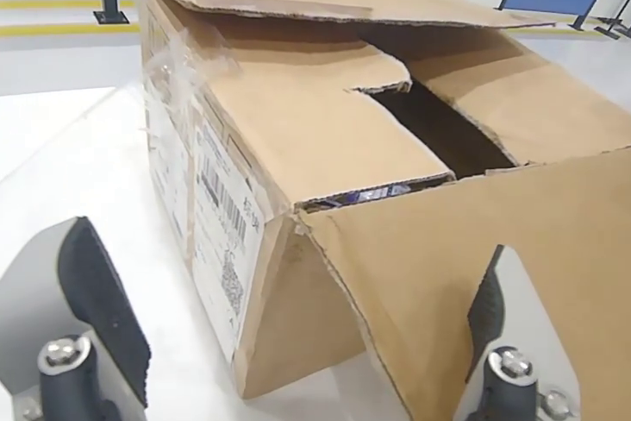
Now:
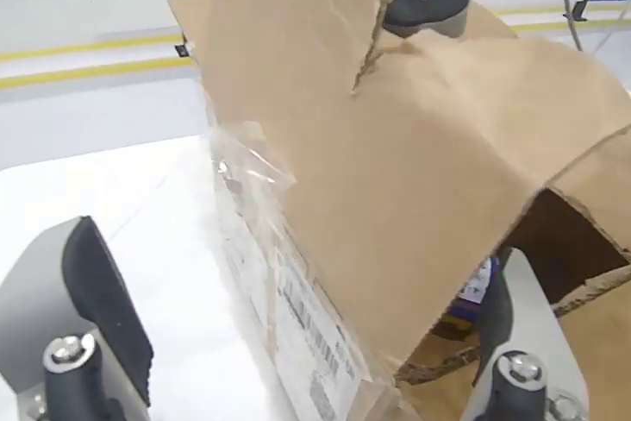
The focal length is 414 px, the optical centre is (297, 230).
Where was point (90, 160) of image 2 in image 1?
[5, 104]
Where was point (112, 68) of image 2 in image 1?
[22, 30]
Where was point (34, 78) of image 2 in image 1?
out of view
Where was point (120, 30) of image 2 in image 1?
out of view
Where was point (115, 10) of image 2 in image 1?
out of view
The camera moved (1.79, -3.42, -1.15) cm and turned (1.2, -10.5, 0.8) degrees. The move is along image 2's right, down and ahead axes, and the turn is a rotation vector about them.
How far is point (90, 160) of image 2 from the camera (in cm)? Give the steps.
Match in image 1: (5, 104)
Lens distortion: too large to triangulate
Depth ≈ 46.3 cm
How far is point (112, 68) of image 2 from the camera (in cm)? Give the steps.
Match in image 1: (22, 30)
Lens distortion: too large to triangulate
Depth ≈ 188.1 cm
